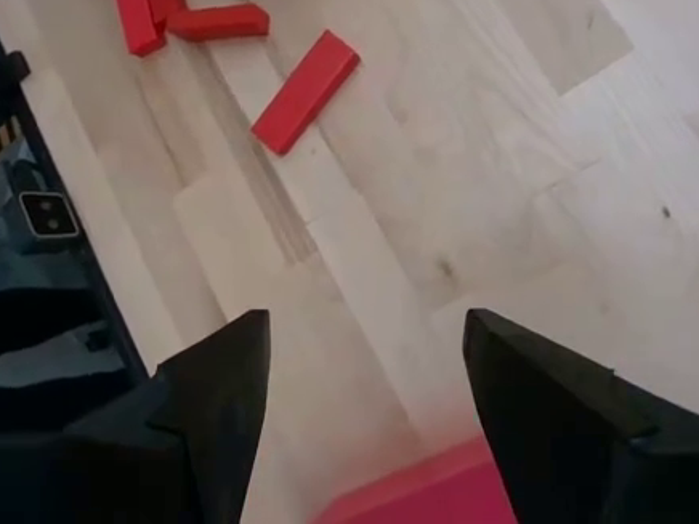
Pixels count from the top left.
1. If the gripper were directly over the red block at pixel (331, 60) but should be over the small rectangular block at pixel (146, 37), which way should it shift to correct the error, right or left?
Left.
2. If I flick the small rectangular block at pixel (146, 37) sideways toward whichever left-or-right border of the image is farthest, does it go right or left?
Right.
